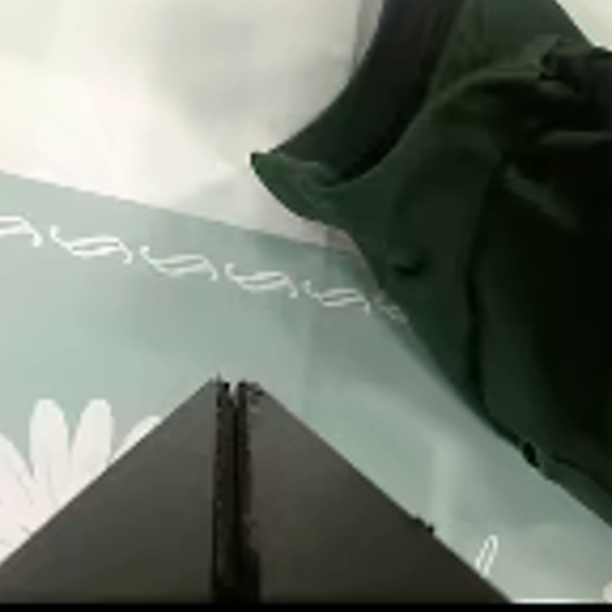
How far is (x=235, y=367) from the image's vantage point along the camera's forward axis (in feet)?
1.25

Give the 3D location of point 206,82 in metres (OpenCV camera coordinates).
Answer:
(-0.037, -0.083, 0.376)

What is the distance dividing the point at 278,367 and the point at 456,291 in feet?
0.27

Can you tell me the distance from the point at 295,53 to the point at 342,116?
31 mm

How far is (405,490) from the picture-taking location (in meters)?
0.42

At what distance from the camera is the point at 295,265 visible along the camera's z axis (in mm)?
394

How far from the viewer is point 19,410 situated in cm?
33.8

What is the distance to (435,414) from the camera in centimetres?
42.7

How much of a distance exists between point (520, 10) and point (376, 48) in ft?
0.26

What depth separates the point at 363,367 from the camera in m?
0.41

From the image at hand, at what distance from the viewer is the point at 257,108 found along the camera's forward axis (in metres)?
0.39

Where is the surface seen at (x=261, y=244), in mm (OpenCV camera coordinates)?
(-17, -23, 386)

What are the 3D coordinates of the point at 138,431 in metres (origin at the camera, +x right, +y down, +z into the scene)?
(-0.059, 0.044, 0.360)

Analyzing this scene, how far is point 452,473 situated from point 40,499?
17.4 centimetres

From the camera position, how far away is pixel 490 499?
1.444ft

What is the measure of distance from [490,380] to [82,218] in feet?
0.59

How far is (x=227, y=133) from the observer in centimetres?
38.0

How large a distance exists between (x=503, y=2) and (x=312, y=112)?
0.11m
